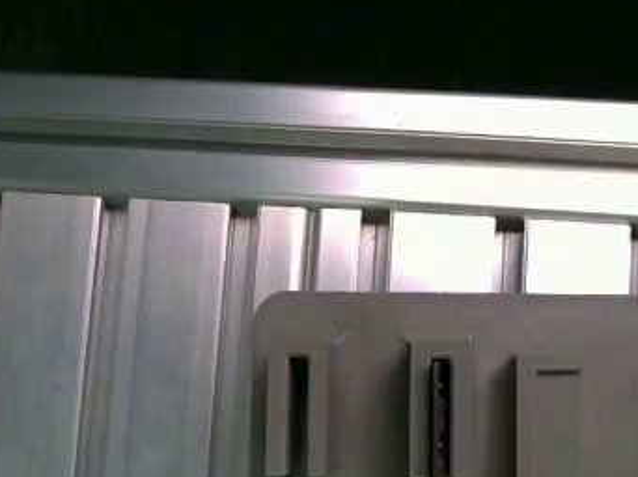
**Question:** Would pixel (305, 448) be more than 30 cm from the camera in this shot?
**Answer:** no

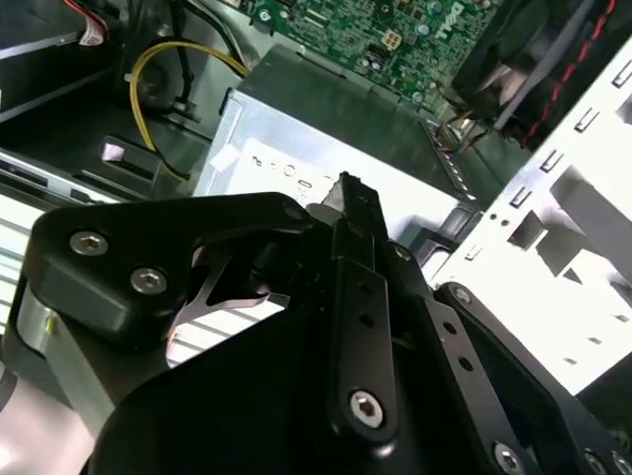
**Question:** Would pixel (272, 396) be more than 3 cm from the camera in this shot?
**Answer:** yes

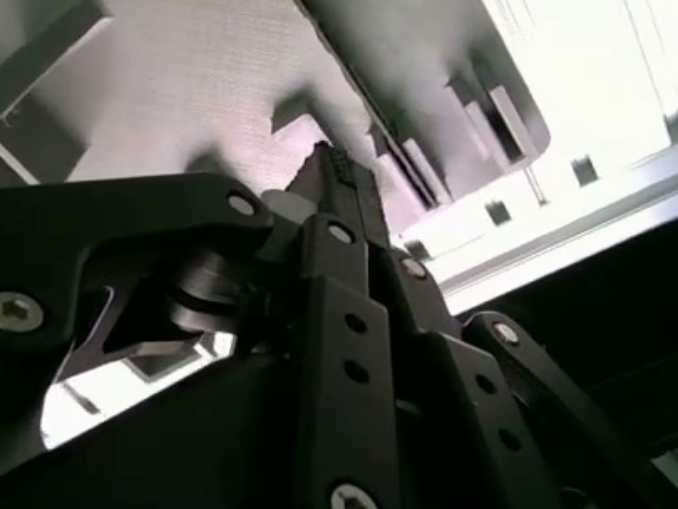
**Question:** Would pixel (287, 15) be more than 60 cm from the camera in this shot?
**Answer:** no

